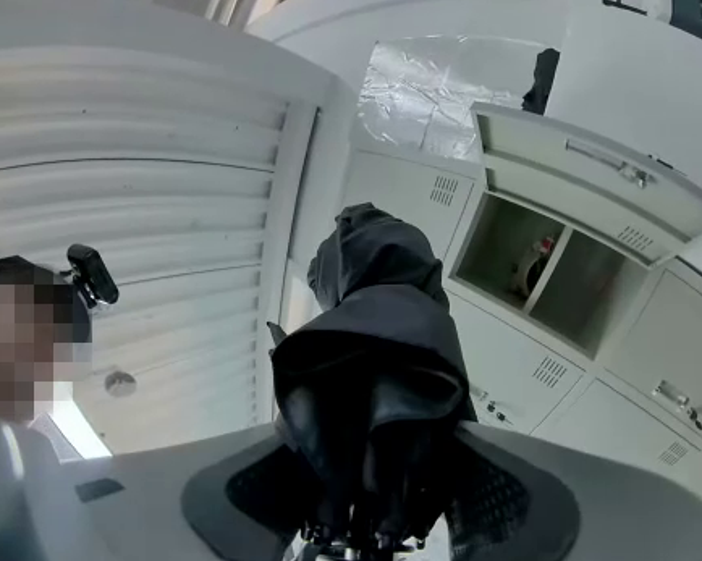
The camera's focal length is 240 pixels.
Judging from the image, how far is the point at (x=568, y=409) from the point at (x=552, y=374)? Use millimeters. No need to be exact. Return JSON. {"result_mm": 113}
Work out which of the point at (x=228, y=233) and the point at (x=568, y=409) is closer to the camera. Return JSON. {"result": "point at (x=568, y=409)"}
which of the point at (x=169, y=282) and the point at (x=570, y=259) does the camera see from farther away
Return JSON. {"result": "point at (x=169, y=282)"}
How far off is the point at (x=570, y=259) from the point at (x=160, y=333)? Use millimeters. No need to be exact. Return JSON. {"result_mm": 2372}
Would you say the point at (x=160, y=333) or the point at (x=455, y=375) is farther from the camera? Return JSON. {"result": "point at (x=160, y=333)"}
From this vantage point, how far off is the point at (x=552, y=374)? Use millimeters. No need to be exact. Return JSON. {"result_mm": 449}
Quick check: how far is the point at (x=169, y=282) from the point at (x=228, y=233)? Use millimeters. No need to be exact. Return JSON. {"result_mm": 524}
